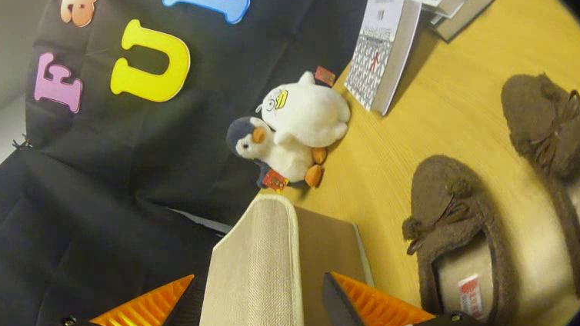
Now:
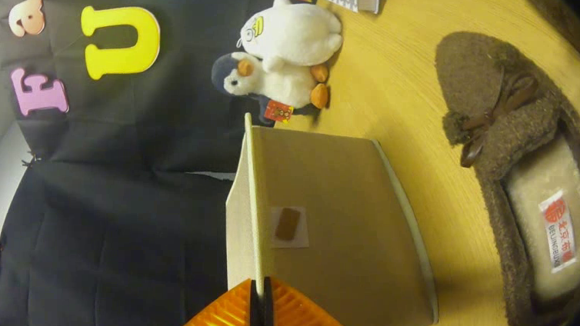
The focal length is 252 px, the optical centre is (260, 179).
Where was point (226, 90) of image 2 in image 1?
[236, 150]
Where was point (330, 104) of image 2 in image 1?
[319, 185]
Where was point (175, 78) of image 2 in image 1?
[186, 118]
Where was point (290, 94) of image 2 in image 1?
[289, 168]
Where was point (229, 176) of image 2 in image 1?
[205, 222]
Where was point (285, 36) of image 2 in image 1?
[301, 116]
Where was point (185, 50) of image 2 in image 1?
[204, 95]
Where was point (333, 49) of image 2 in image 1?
[337, 137]
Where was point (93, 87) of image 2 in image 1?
[109, 99]
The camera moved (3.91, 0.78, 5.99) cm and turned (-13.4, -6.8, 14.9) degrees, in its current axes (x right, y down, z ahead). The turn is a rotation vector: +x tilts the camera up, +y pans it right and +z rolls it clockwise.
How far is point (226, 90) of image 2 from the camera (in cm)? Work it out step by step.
Same point in image 1: (236, 150)
Lens distortion: too large to triangulate
Depth ≈ 44.6 cm
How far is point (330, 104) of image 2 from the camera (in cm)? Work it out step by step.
Same point in image 1: (319, 185)
Lens distortion: too large to triangulate
Depth ≈ 44.1 cm
